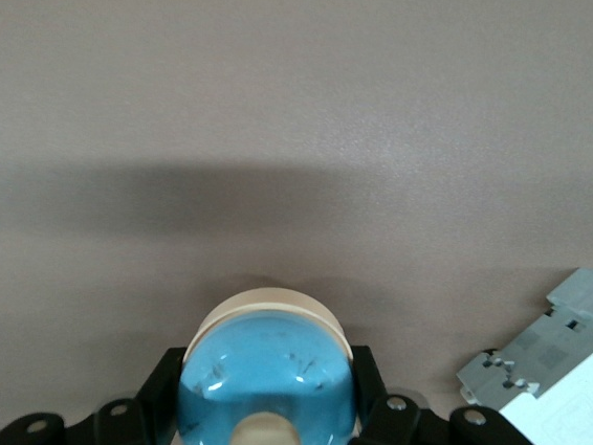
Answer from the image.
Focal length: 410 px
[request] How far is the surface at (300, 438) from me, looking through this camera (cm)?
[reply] 11.5 centimetres.
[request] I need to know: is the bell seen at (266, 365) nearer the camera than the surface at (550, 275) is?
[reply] Yep.
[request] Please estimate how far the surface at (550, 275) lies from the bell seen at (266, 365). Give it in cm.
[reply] 13.3 centimetres.
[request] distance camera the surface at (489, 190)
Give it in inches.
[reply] 6.7 inches.
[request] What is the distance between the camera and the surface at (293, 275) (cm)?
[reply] 17.5 centimetres.
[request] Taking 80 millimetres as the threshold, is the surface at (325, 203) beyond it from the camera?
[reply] Yep.
